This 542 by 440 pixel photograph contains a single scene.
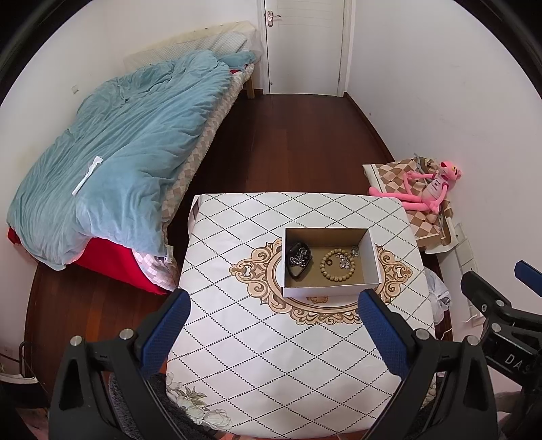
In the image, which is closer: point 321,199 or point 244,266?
point 244,266

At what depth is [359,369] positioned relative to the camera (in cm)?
30.8

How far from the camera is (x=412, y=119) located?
891mm

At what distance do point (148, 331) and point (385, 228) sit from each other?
0.535m

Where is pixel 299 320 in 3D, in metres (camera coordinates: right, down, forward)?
(0.052, 0.174, 0.374)

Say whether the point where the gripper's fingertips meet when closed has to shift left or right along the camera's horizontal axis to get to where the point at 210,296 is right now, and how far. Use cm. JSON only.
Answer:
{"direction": "left", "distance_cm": 13.0}

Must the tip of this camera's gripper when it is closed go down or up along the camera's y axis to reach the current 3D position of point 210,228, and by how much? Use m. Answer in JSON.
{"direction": "up", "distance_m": 0.038}

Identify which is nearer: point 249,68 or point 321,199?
point 321,199

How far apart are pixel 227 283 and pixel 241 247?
3.54 inches

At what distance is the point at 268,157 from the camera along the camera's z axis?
4.437ft

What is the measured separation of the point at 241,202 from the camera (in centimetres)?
54.0

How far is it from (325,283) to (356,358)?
0.174 meters

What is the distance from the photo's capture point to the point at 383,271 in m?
0.418

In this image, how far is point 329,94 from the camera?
6.628 ft

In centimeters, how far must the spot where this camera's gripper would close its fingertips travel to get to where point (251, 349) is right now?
28.9

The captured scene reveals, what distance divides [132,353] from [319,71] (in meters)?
2.558

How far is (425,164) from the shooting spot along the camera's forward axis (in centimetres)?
80.5

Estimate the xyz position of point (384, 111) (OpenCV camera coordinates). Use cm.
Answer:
(84.5, -90.0, 121.4)

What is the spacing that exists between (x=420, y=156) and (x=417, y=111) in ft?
0.893

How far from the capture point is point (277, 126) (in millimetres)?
1600

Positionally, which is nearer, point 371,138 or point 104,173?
point 104,173

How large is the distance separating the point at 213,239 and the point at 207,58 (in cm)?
145.7

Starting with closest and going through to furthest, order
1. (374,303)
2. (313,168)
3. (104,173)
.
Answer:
(374,303) → (104,173) → (313,168)

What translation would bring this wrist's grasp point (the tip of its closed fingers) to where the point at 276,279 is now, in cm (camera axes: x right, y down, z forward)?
(0.9, 6.6, 29.3)

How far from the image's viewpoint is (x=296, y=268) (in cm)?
43.3

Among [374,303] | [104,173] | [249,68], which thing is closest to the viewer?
[374,303]

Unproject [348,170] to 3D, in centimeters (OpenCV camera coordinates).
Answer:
(49.5, -39.2, 126.5)
